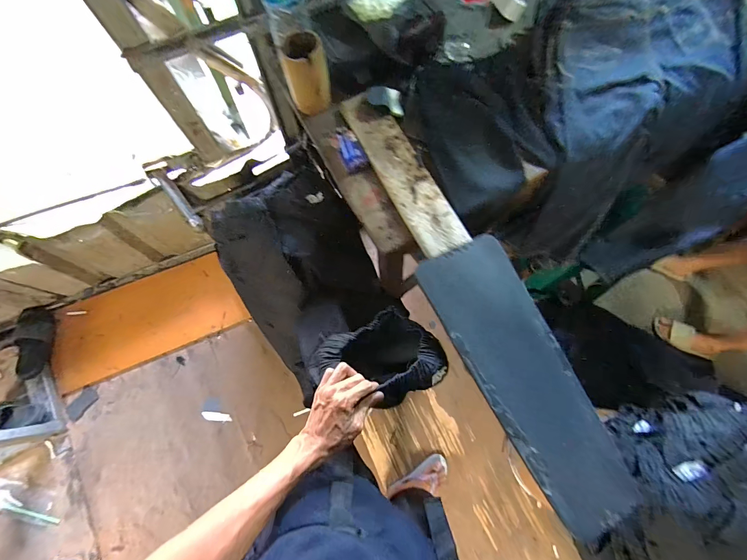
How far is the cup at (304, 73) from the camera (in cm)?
71.4
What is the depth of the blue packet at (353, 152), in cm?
71.1
